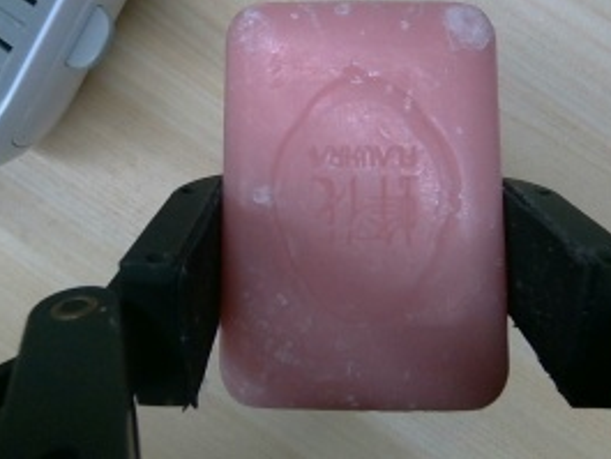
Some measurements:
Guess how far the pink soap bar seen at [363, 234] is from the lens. 8.6 cm
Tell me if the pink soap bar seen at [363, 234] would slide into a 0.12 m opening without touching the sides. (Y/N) Y
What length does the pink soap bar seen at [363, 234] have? 7.1 cm
